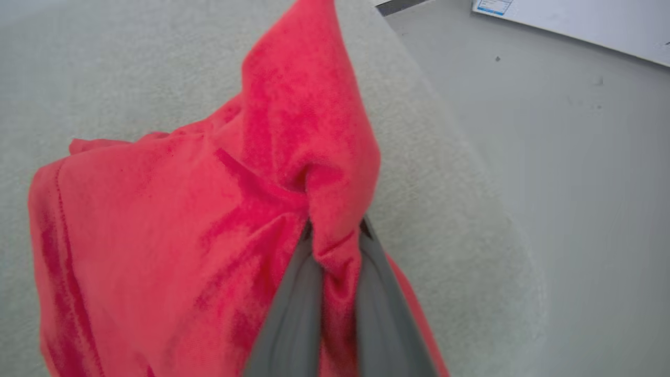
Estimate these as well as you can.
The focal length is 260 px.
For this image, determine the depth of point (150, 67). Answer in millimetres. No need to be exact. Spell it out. one hundred ninety-four millimetres
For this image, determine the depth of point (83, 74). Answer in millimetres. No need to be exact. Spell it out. one hundred ninety-three millimetres
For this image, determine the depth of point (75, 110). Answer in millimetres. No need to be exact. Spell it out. one hundred eighty-one millimetres
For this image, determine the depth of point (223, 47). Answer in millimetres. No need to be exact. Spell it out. two hundred one millimetres
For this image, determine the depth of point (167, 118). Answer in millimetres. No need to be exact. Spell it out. one hundred eighty millimetres
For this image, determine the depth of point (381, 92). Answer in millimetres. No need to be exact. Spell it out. one hundred ninety-three millimetres
